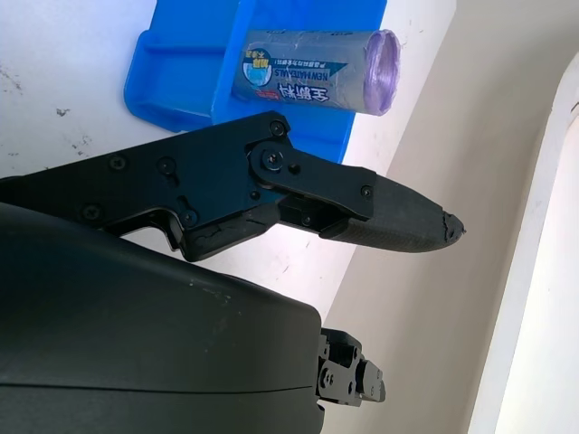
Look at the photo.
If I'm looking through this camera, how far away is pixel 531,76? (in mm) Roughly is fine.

884 millimetres

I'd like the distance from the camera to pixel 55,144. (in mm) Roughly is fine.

174 millimetres

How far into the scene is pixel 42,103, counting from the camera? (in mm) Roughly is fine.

165 millimetres

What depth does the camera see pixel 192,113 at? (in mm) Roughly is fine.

173 millimetres

